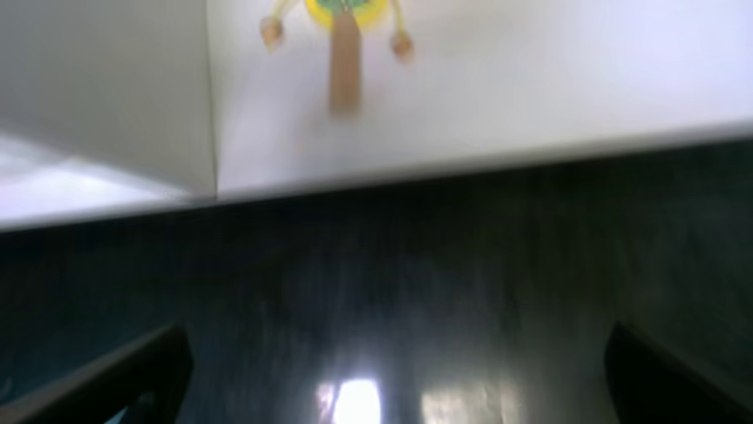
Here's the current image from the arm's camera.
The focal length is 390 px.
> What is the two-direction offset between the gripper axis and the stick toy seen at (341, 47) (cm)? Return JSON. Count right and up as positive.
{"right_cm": -2.3, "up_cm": 5.4}
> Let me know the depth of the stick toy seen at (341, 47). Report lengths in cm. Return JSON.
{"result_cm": 22.4}
